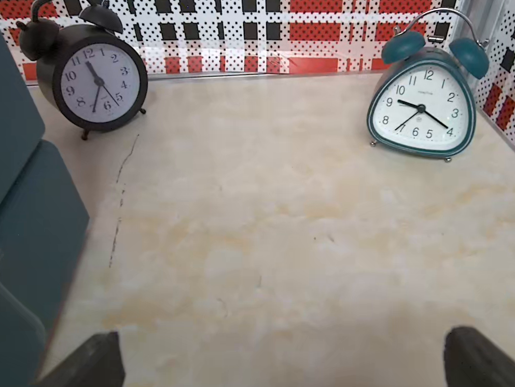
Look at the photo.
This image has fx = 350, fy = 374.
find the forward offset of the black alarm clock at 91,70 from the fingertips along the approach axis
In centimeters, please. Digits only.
25.4
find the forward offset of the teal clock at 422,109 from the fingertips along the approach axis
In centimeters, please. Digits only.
21.6
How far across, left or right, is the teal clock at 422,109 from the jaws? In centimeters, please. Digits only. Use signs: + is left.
-11.8
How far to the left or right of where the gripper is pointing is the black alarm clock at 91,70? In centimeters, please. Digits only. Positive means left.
+17.3
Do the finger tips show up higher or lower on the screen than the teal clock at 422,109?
lower
